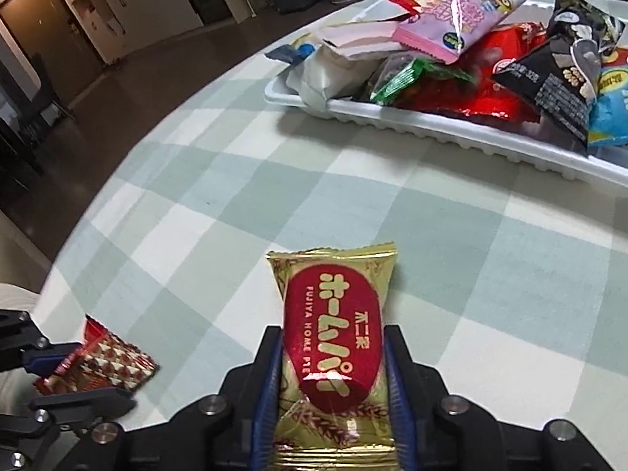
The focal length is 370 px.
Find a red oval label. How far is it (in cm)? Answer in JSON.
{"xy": [331, 310], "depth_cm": 10.8}
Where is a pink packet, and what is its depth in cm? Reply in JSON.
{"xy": [447, 29], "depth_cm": 16.8}
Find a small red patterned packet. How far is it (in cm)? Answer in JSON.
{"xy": [105, 361], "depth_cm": 15.4}
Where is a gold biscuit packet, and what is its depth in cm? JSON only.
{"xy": [334, 429], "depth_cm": 9.3}
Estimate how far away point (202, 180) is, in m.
0.256
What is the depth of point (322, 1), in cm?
221.7
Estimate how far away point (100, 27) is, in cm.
362.1
